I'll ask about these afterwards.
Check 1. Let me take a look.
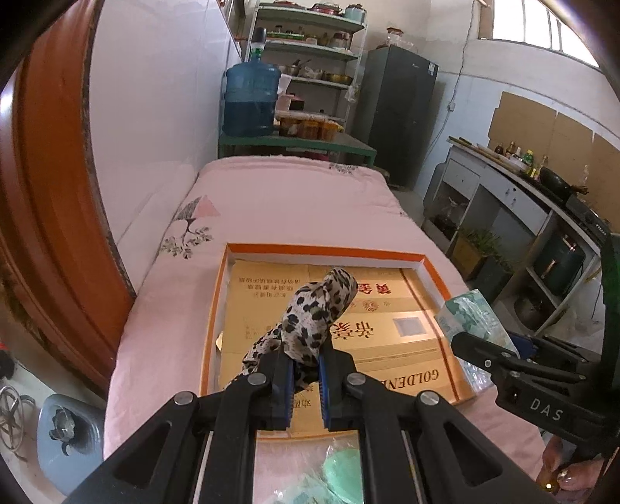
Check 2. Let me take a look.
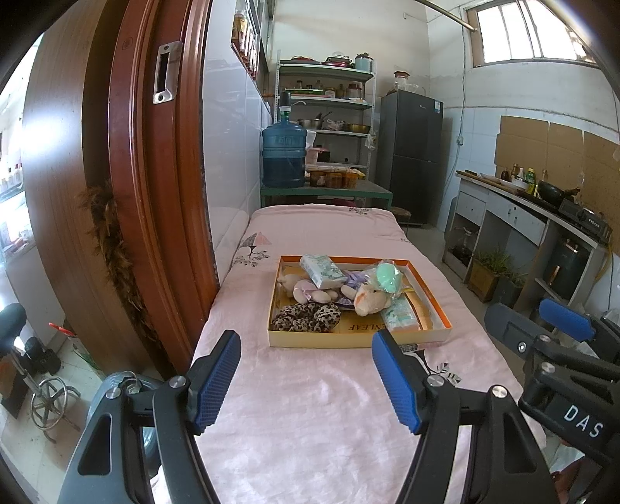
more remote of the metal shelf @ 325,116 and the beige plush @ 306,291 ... The metal shelf
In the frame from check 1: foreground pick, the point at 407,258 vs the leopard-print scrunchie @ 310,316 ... The leopard-print scrunchie @ 310,316
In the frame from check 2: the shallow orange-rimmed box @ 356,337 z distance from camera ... 332 mm
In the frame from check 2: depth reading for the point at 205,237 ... 408 mm
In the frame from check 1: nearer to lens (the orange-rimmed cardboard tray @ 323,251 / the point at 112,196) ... The point at 112,196
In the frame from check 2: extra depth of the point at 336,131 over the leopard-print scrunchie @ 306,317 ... 1711 mm
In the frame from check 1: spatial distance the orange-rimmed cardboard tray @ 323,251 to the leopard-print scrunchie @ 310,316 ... 229 mm
